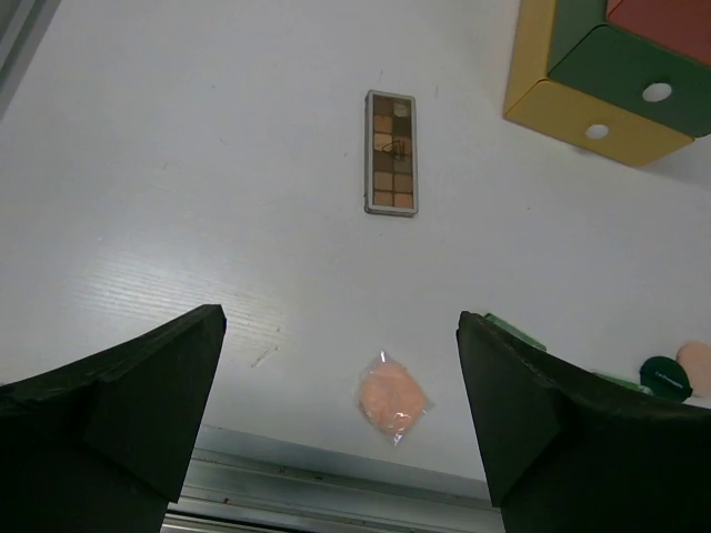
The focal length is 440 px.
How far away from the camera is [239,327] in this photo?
37.6cm

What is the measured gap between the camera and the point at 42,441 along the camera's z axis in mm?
66

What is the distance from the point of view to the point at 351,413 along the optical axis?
383mm

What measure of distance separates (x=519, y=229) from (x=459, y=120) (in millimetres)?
134

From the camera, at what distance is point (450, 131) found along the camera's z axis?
1.528ft

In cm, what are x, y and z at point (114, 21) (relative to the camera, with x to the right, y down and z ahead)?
(-22.6, -23.4, 40.5)

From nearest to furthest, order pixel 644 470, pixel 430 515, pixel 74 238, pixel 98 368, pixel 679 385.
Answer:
pixel 644 470
pixel 98 368
pixel 74 238
pixel 430 515
pixel 679 385

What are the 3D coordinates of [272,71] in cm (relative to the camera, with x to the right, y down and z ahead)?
(-8.2, -19.8, 43.2)

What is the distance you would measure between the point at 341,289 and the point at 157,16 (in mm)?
317

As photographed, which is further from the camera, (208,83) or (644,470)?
(208,83)

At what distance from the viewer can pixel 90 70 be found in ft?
1.28

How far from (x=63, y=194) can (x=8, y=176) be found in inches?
1.76

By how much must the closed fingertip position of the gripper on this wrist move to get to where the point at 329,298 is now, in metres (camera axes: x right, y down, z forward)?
(-0.018, 0.008, 0.249)

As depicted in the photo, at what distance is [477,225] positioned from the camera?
449 mm

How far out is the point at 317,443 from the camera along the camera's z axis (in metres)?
0.37

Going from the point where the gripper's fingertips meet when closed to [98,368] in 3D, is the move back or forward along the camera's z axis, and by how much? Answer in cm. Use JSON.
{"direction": "back", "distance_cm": 6.0}

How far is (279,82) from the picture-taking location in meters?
0.43

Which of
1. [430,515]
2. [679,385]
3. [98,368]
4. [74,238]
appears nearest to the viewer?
[98,368]

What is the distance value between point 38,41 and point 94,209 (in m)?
0.17

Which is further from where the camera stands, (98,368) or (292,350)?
(292,350)

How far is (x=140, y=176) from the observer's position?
0.38 m

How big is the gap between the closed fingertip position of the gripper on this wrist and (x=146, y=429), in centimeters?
6.9

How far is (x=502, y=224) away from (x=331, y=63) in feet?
0.80

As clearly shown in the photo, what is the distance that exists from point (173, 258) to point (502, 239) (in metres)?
0.32

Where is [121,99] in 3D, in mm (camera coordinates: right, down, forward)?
(-212, -155, 392)

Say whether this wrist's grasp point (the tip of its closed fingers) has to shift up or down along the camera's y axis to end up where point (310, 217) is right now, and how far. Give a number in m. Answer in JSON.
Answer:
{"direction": "up", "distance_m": 0.067}

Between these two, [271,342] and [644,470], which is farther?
[271,342]
